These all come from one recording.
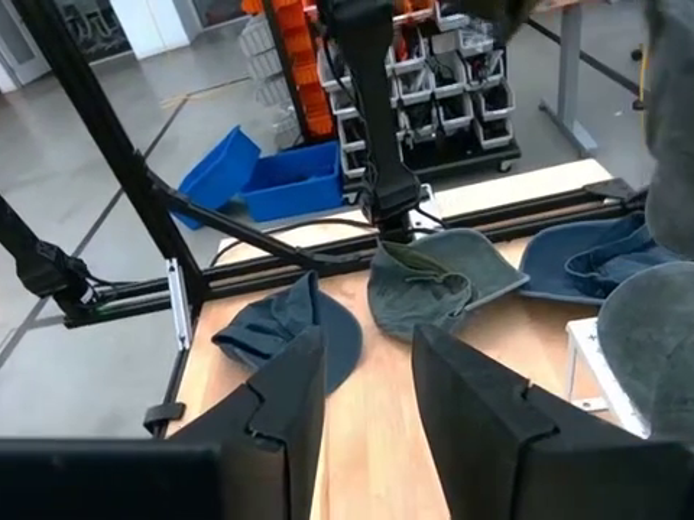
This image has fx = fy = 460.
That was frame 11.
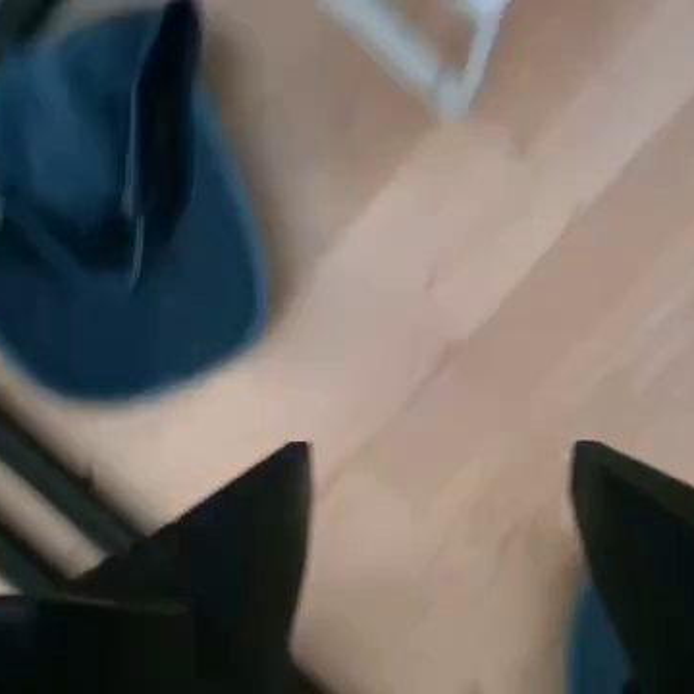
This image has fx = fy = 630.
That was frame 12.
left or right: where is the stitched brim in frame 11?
Right
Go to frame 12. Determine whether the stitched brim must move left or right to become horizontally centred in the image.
Right
